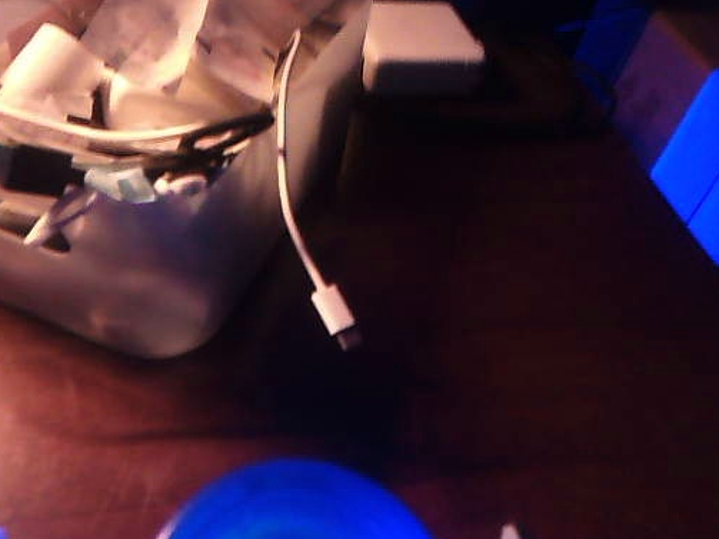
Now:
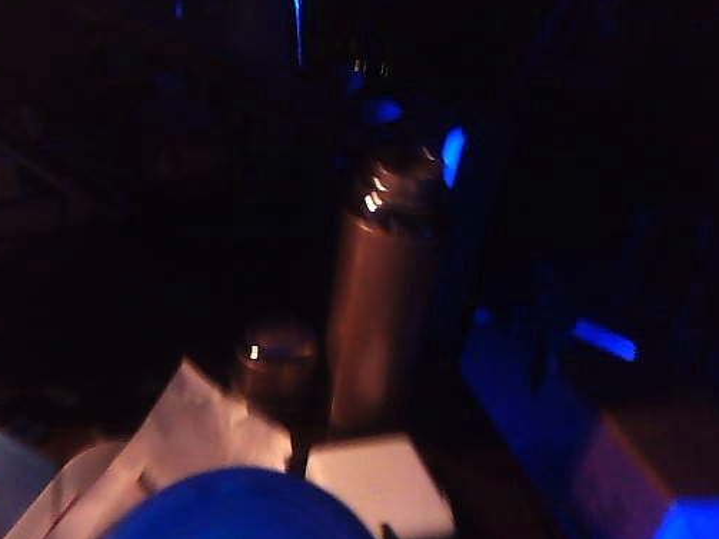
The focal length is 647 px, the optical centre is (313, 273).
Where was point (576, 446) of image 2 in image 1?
[621, 54]
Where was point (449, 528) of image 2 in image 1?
[479, 59]
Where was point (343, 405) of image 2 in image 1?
out of view
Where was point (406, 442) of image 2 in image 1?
[446, 5]
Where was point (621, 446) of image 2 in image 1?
[667, 35]
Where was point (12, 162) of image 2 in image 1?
out of view
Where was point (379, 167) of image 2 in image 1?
out of view
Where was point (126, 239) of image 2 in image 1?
out of view
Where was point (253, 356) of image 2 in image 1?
out of view
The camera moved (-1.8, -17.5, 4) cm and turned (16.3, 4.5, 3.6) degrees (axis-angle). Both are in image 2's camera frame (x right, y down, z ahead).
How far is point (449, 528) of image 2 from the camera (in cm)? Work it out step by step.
Match in image 1: (479, 59)
Lens distortion: small
Without the rotation = (479, 59) rotated by (-16.3, -4.5, -3.6) degrees = (411, 244)
Shift in y = 244 - 528 = -284 px
Pixels from centre = 244 - 273 = -29 px
Depth = (focal length · move down - pixels from centre · move ahead) / shift = (647 · (-17.5) - (-29) · 4) / (-284) = (-11322.5 - (-116)) / (-284) = -11206.5 / (-284) = 39.5 cm
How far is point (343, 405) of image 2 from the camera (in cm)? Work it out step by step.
Match in image 1: out of view, so can't triangulate
Depth by eye ≈ 48.8 cm
